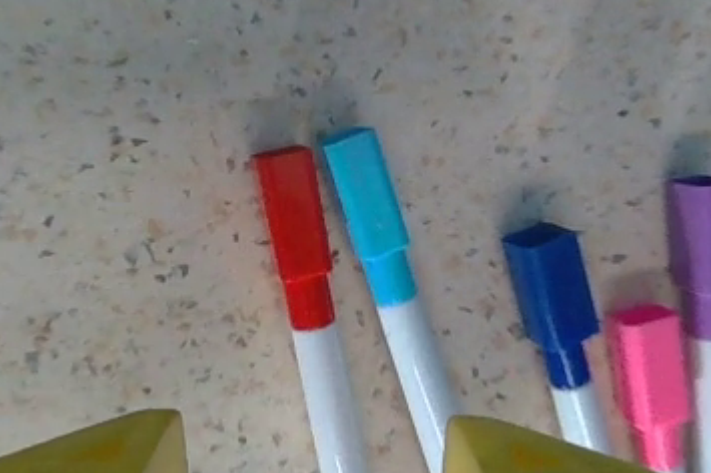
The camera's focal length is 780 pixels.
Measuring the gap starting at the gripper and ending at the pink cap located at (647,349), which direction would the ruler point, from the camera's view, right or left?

Right

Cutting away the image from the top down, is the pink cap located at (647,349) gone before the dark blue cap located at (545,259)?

No

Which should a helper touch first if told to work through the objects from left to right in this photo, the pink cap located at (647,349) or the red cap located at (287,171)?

The red cap

